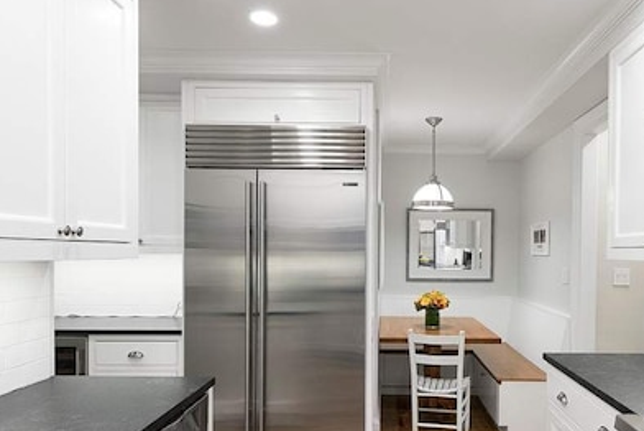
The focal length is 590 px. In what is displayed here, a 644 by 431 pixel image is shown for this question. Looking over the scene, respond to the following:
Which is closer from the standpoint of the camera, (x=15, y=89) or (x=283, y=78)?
(x=15, y=89)

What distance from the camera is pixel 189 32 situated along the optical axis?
3279mm

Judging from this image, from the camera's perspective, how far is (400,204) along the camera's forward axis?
6.24 metres

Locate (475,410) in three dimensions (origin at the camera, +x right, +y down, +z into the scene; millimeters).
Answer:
(1345, 1704, 4929)

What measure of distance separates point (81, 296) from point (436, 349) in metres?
2.61

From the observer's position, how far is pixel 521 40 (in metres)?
3.10

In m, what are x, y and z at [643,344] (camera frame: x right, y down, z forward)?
(2.60, 1.04, 4.44)

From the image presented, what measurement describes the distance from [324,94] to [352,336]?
1460 mm

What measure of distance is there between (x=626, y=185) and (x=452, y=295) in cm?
380

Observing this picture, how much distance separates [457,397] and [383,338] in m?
0.81

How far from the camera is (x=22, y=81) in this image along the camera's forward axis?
169cm

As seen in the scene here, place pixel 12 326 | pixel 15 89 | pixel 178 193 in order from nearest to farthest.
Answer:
pixel 15 89
pixel 12 326
pixel 178 193

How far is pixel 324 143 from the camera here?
11.6 ft

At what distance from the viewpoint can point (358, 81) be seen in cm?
362

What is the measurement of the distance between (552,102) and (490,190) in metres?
2.47

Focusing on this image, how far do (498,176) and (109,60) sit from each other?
4.80m

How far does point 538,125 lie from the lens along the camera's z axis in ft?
14.8

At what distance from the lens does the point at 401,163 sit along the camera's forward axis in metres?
6.27

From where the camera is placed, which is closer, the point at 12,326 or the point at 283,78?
the point at 12,326

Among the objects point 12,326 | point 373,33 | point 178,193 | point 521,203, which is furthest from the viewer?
point 521,203

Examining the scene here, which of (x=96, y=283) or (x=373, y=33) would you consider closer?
(x=373, y=33)

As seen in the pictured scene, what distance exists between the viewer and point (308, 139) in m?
3.54

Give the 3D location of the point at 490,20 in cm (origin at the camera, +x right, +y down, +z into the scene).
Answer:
(83, -95, 287)
